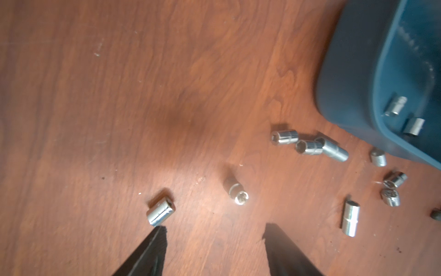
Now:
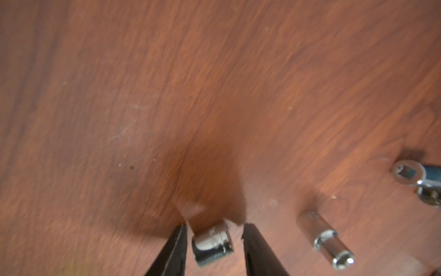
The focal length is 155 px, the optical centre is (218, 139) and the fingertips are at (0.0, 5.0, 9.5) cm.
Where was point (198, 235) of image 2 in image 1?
[151, 208]
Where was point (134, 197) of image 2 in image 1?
[108, 197]
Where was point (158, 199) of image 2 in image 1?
[125, 194]
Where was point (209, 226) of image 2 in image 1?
[157, 201]
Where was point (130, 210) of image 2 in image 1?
[108, 206]
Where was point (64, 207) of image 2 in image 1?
[64, 214]
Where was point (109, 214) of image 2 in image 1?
[94, 212]
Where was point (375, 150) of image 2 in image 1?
[254, 130]
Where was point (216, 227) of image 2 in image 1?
[161, 200]
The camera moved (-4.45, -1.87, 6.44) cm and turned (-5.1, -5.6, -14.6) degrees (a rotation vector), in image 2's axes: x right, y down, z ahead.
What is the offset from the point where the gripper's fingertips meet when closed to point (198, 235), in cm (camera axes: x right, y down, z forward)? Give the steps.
Match in image 1: (151, 208)
Lens distortion: small
Without the rotation = (151, 208) rotated by (5.1, 5.6, 14.6) degrees = (158, 174)
Disparity in y = 174 − 235 = -61 px
Pixels from centre = 174 − 139 = 35 px
Depth = (focal length × move down − pixels from centre × move ahead) ÷ disparity = (155 × (-1.87) − 35 × 6.44) ÷ (-61) = (-289.85 − 225.4) ÷ (-61) = -515.25 ÷ (-61) = 8.4 cm
Right of the camera ≈ -1.1 cm
Down from the camera ≈ 4.9 cm
Offset = (right, down, depth) − fingertips = (-1.1, 4.9, 8.4) − (0.0, 5.0, 9.5) = (-1.1, -0.1, -1.1) cm
Between the fingers? yes
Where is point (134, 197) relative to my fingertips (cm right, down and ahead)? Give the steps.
Match in image 1: (108, 197)
Lens distortion: small
Without the rotation = (108, 197) rotated by (5.1, 5.6, 14.6) degrees = (123, 154)
Disparity in y = 154 − 197 = -43 px
Pixels from centre = 154 − 139 = 15 px
Depth = (focal length × move down − pixels from centre × move ahead) ÷ disparity = (155 × (-1.87) − 15 × 6.44) ÷ (-43) = (-289.85 − 96.6) ÷ (-43) = -386.45 ÷ (-43) = 9.0 cm
Right of the camera ≈ -4.9 cm
Down from the camera ≈ 3.2 cm
Offset = (right, down, depth) − fingertips = (-4.9, 3.2, 9.0) − (0.0, 5.0, 9.5) = (-4.9, -1.8, -0.5) cm
Between the fingers? no
